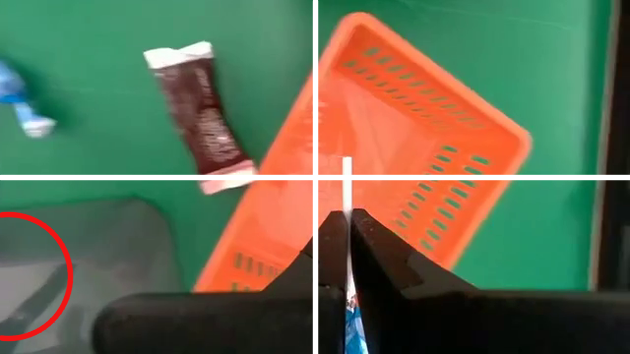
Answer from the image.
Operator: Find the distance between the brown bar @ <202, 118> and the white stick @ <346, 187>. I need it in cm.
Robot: 9.7
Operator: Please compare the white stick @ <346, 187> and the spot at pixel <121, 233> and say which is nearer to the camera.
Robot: white stick @ <346, 187>
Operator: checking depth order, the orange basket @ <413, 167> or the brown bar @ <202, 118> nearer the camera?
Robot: brown bar
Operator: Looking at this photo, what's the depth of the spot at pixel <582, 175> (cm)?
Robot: 24.7
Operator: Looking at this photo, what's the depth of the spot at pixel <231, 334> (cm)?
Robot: 3.6
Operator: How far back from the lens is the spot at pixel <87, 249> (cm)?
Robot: 18.5
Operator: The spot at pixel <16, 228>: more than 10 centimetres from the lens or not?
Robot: yes
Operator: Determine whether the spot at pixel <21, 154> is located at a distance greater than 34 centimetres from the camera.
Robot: no
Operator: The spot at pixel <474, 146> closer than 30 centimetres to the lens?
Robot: yes
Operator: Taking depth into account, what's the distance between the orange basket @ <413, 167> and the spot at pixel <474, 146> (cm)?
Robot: 4.1
